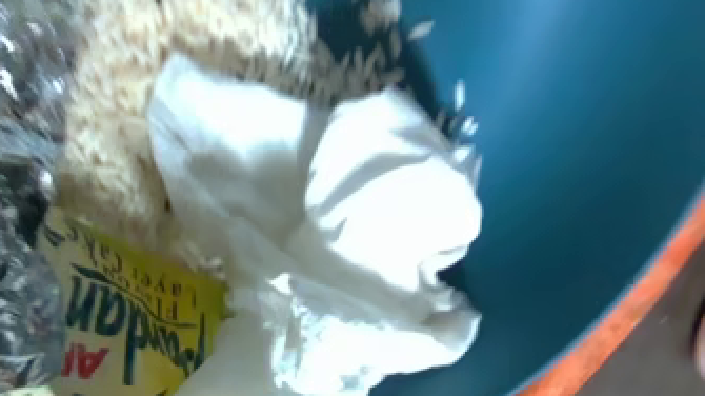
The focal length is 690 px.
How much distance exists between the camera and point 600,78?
0.18 meters

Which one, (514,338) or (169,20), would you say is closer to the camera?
(169,20)

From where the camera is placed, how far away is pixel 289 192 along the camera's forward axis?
16.2cm

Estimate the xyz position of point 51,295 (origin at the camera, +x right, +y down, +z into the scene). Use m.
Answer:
(-0.055, 0.018, 0.117)

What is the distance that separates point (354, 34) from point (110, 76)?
5.9cm

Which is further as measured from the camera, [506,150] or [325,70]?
[506,150]

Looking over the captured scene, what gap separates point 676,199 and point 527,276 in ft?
0.12

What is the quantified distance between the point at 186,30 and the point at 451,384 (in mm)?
105

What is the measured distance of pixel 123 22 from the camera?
13.8 cm

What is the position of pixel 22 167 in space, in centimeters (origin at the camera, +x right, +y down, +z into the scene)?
(-6.2, -0.6, 12.2)

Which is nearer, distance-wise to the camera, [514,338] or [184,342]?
[184,342]

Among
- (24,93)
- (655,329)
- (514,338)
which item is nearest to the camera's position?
(24,93)

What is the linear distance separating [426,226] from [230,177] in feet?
0.15

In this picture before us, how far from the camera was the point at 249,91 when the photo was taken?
0.16m

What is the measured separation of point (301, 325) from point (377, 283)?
0.02m

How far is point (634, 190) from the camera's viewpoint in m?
0.18

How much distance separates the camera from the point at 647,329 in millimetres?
267

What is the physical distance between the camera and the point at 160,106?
14.7cm

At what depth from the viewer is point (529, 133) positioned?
0.19 meters

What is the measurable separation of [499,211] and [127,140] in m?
0.10

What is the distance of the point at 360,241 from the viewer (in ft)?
0.51

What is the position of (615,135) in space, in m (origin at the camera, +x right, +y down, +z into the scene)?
(0.062, -0.014, 0.180)

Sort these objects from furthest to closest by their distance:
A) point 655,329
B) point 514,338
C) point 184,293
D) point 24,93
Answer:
point 655,329
point 514,338
point 184,293
point 24,93
